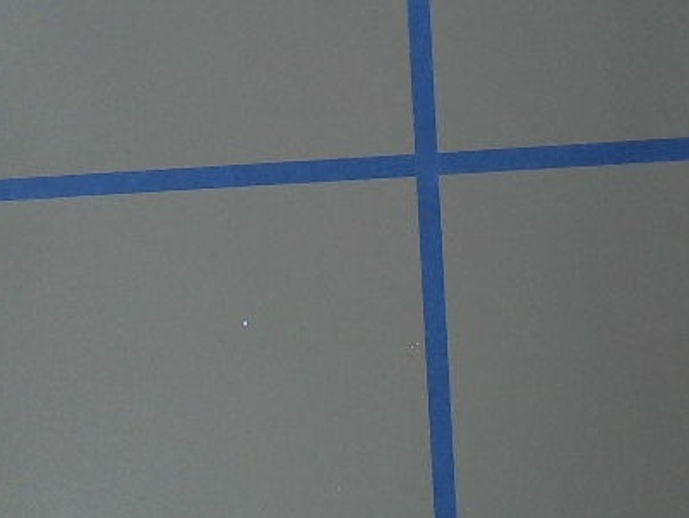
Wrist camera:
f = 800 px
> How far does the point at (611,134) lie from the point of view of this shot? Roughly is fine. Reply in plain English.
The distance from the camera to the point at (611,134) is 36 cm.
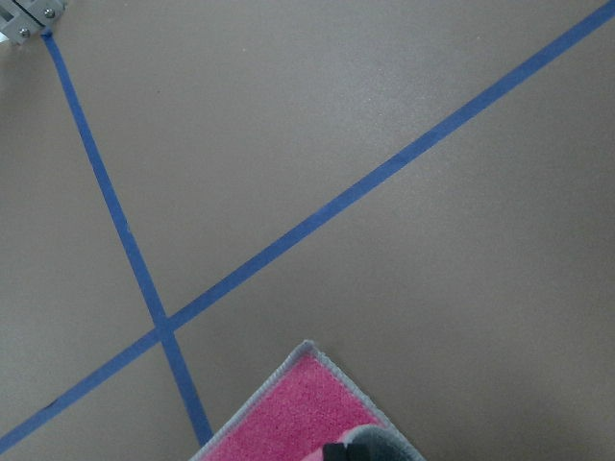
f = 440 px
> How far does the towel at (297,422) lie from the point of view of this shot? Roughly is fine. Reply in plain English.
The distance from the camera to the towel at (297,422) is 23 cm.
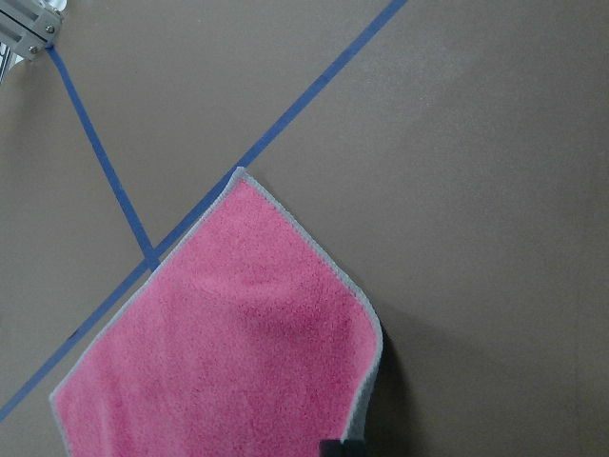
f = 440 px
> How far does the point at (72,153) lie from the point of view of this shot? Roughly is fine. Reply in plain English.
The distance from the camera to the point at (72,153) is 44 cm.
